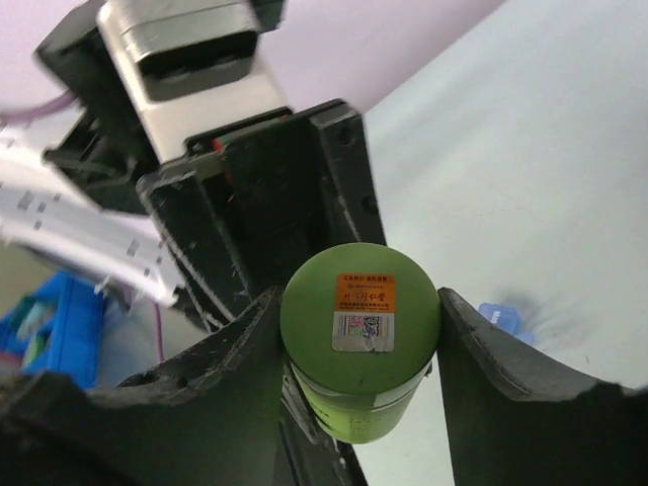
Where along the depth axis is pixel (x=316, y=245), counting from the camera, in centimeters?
The camera is 23.1 cm from pixel (x=316, y=245).
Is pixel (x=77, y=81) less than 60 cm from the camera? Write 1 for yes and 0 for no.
1
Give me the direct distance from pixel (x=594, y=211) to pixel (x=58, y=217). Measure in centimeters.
Around 55.9 cm, point to point.
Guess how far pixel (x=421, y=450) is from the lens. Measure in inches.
Estimated at 16.4 in.
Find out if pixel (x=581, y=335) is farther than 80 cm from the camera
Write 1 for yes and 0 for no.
0
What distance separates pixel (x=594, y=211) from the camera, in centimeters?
Looks like 44.0 cm.
